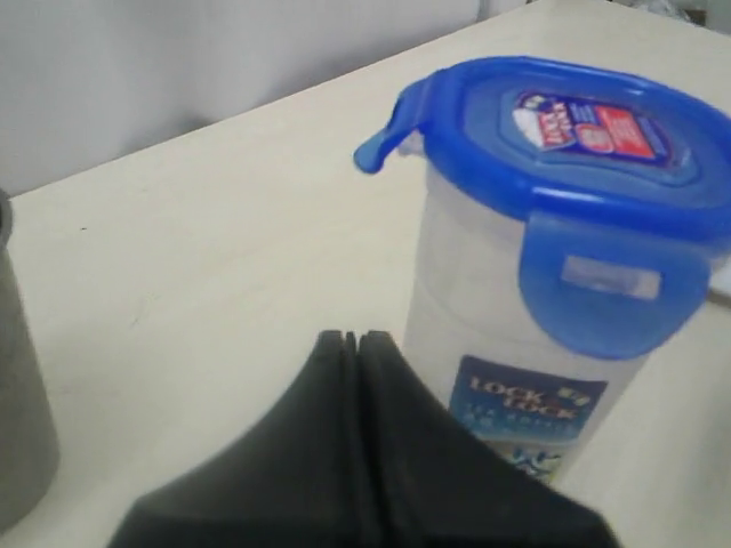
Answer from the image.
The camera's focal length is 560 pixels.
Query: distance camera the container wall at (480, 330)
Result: 0.147 m
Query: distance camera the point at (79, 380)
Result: 0.274 m
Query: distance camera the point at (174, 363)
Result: 0.286 m
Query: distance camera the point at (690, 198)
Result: 0.115 m
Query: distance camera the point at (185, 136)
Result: 0.459 m
